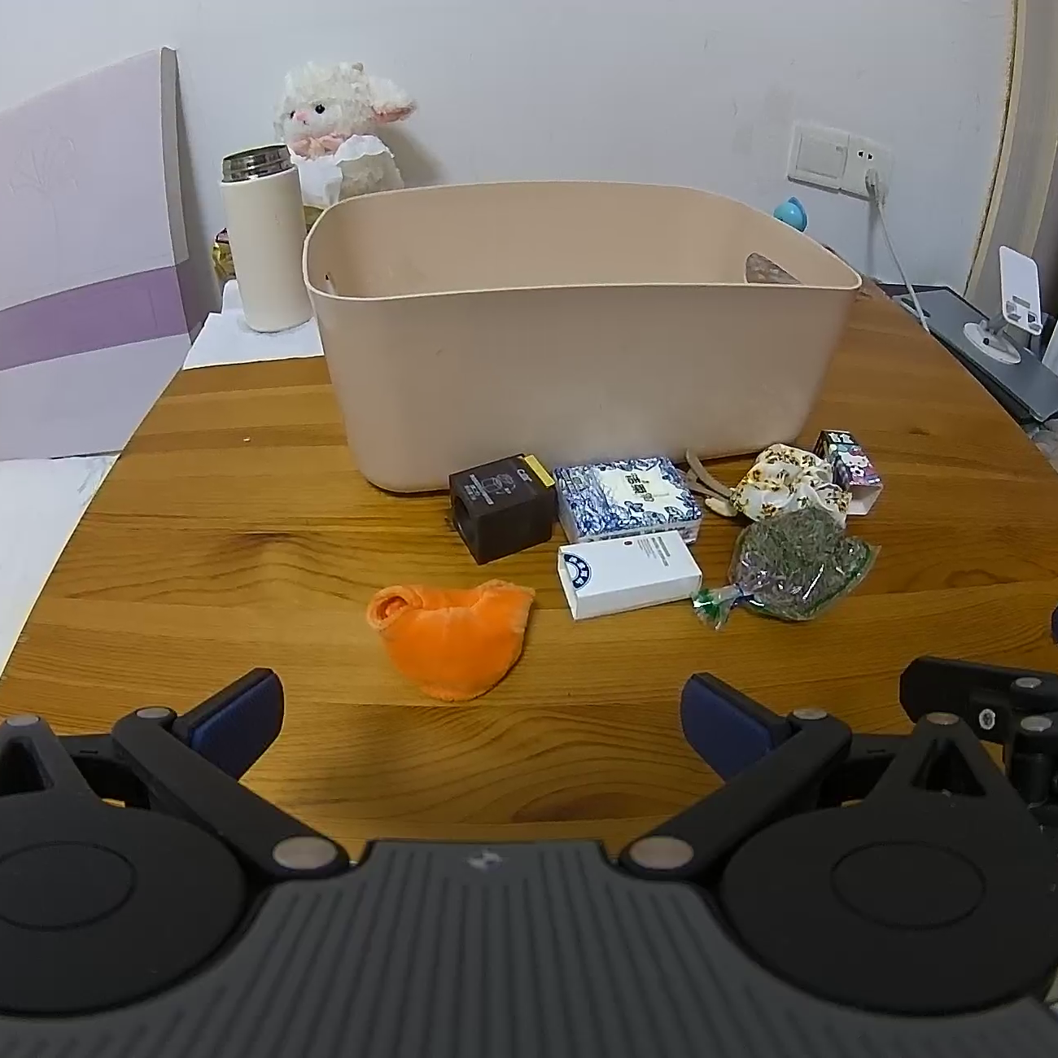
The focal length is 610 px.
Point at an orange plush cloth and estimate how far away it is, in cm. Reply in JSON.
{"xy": [453, 640], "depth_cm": 22.8}
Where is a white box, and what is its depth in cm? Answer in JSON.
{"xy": [621, 574], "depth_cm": 26.1}
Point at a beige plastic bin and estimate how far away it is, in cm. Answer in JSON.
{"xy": [562, 325], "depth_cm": 24.4}
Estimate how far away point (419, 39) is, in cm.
53.6
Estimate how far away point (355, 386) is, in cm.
26.4
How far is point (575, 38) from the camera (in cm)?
53.6
